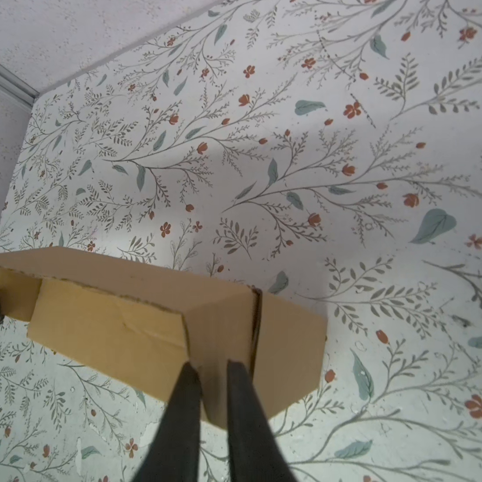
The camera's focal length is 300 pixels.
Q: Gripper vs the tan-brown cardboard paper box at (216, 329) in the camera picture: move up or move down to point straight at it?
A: Up
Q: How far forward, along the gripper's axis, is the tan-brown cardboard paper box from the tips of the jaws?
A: Approx. 1.0 cm
